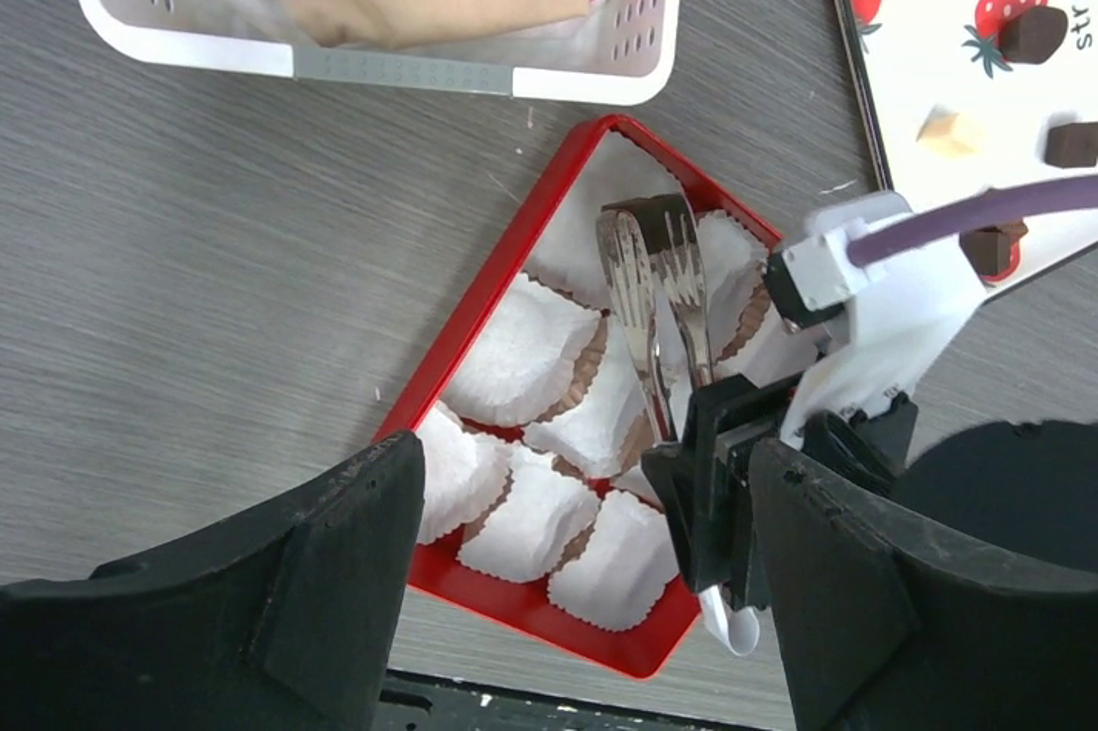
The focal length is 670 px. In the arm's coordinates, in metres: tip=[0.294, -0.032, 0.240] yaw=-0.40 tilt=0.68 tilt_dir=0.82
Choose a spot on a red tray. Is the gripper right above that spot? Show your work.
Red tray: pixel (635, 653)
Where the gripper would land: (494, 324)
Error right in the image ≈ 0.081 m
Error up in the image ≈ -0.208 m
Image right, in the arm's axes = (cos(yaw), sin(yaw)) = (cos(-0.40), sin(-0.40)) = (0.921, -0.389)
Image up, in the arm's axes = (-sin(yaw), cos(yaw)) = (0.389, 0.921)
Move = error right × image right + error up × image up = 0.081 × (0.921, -0.389) + (-0.208) × (0.389, 0.921) = (-0.006, -0.223) m
New position = tip + move = (0.294, -0.032) + (-0.006, -0.223) = (0.288, -0.255) m
Length of the move = √((-0.006)² + (-0.223)²) = 0.223 m
Lined up (within 0.02 m)? 0.223 ≥ 0.02, so no
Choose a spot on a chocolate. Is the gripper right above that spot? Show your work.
Chocolate: pixel (1034, 34)
Where the gripper would land: (494, 324)
Error right in the image ≈ 0.320 m
Error up in the image ≈ 0.150 m
Image right, in the arm's axes = (cos(yaw), sin(yaw)) = (cos(-0.40), sin(-0.40)) = (0.921, -0.389)
Image up, in the arm's axes = (-sin(yaw), cos(yaw)) = (0.389, 0.921)
Move = error right × image right + error up × image up = 0.320 × (0.921, -0.389) + 0.150 × (0.389, 0.921) = (0.353, 0.014) m
New position = tip + move = (0.294, -0.032) + (0.353, 0.014) = (0.647, -0.018) m
Length of the move = √(0.353² + 0.014²) = 0.353 m
Lined up (within 0.02 m)? 0.353 ≥ 0.02, so no
